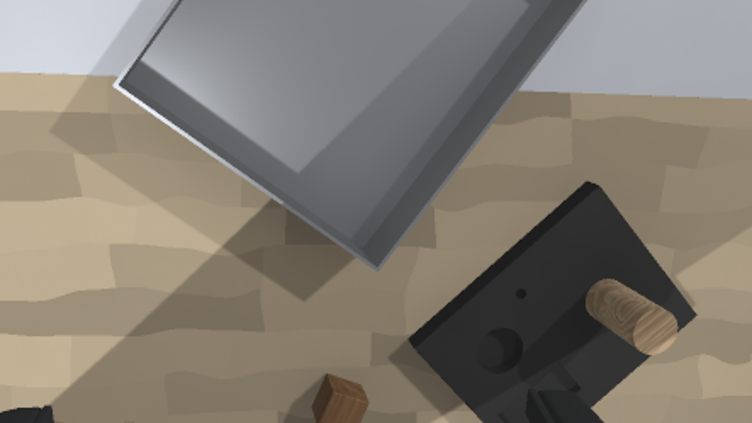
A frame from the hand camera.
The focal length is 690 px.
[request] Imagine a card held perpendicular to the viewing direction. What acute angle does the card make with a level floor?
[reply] 20 degrees.
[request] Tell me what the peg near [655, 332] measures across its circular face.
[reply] 2.6 cm.
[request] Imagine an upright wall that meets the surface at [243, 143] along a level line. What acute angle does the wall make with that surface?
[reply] 90 degrees.
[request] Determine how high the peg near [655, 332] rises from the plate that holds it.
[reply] 4.8 cm.
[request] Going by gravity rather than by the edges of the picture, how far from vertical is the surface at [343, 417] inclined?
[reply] 90 degrees.
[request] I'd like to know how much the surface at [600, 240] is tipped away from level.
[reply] 0 degrees.
